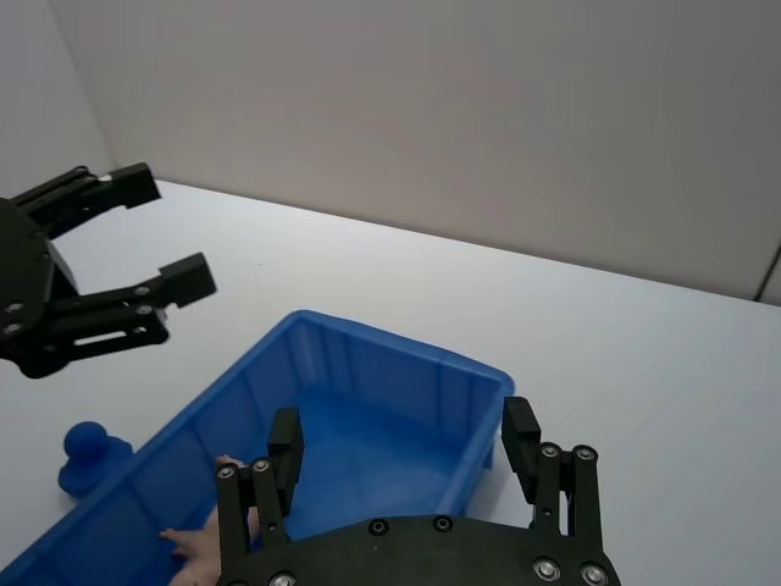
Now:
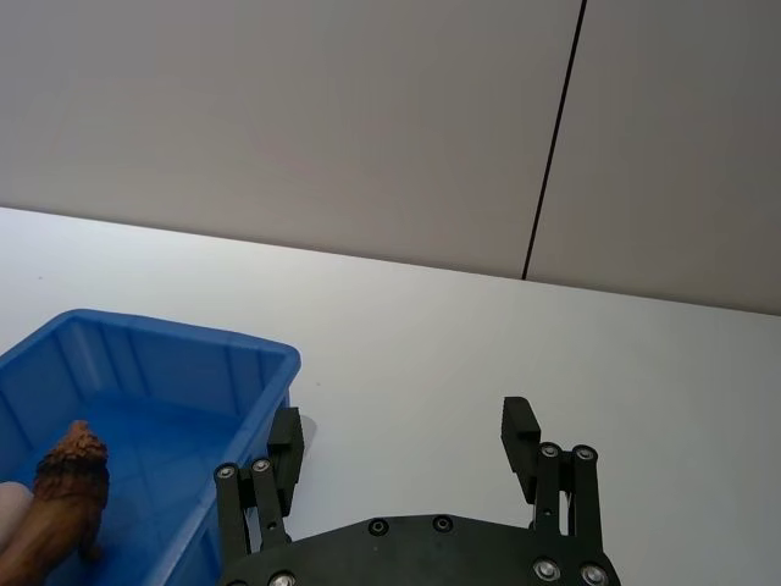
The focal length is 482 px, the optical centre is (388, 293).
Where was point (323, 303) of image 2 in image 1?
[519, 312]
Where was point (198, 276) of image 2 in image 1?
[393, 272]
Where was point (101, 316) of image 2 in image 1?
[324, 320]
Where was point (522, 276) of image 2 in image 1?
[755, 297]
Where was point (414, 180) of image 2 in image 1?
[632, 183]
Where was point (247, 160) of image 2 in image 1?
[447, 157]
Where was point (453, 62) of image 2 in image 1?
[706, 48]
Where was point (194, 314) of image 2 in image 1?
[391, 312]
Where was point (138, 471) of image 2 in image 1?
[350, 470]
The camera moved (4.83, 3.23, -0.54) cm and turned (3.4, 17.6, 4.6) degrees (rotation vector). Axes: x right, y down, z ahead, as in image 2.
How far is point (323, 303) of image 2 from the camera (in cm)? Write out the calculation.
Match in image 1: (519, 312)
Lens distortion: small
With the camera's turn undone = (519, 312) rotated by (-3.4, -17.6, -4.6) degrees = (370, 335)
Shift in x = 370 − 323 = 47 px
Pixels from centre = 370 − 388 = -18 px
Depth = (focal length × move right − pixels from centre × move ahead) / shift = (482 × 4.83 − (-18) × (-0.54)) / 47 = (2328.06 − 9.72) / 47 = 2318.34 / 47 = 49.3 cm
